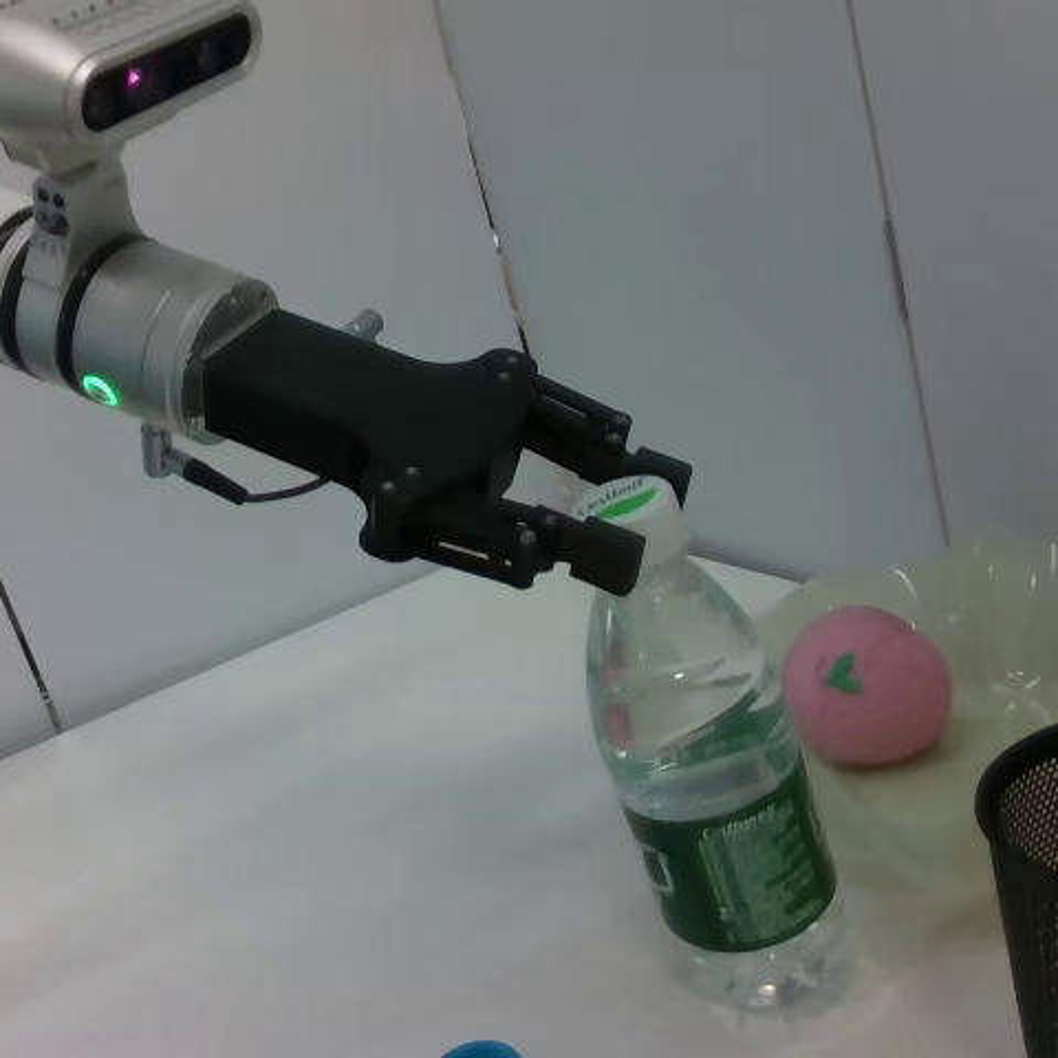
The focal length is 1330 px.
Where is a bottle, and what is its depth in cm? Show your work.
Position in the image: (697, 743)
Opposite edges: (617, 481), (779, 1005)
Size in the image = √((779 - 617)² + (1005 - 481)²) = 548 px
Physical size ≈ 18.0 cm
Distance = focal length × physical size / size in the image = 1330 × 18.0 / 548 = 43.7 cm
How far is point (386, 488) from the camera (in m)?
0.372
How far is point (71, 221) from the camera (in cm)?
39.2
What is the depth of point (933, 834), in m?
0.496
